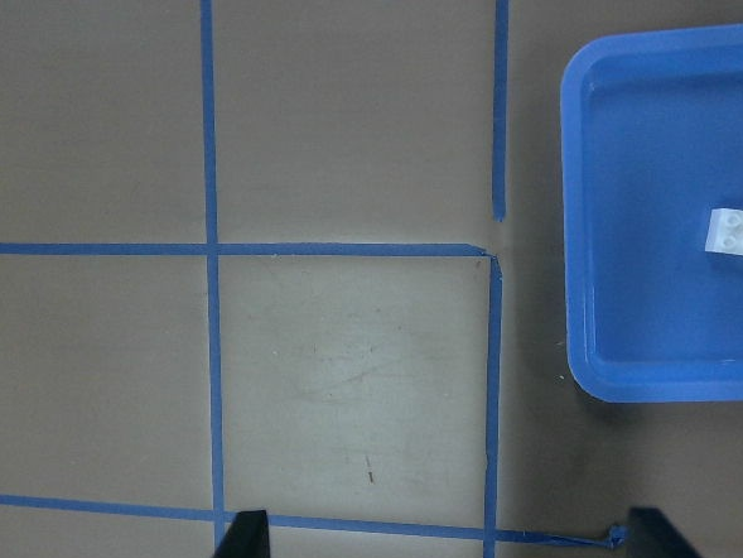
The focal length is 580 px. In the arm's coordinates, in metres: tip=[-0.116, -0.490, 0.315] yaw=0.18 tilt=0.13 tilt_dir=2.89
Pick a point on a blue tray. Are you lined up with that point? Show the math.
Blue tray: at (684, 120)
Where the gripper would land: (471, 351)
Error right in the picture ≈ 0.162 m
Error up in the picture ≈ 0.176 m
Picture right, in the arm's axes = (cos(yaw), sin(yaw)) = (cos(0.18), sin(0.18)) = (0.984, 0.179)
Picture up, in the arm's axes = (-sin(yaw), cos(yaw)) = (-0.179, 0.984)
Move = error right × picture right + error up × picture up = 0.162 × (0.984, 0.179) + 0.176 × (-0.179, 0.984) = (0.128, 0.202) m
Target = tip + move = (-0.116, -0.490) + (0.128, 0.202) = (0.012, -0.288) m
Distance to move = √(0.128² + 0.202²) = 0.239 m
Lined up (within 0.02 m)? 0.239 ≥ 0.02, so no
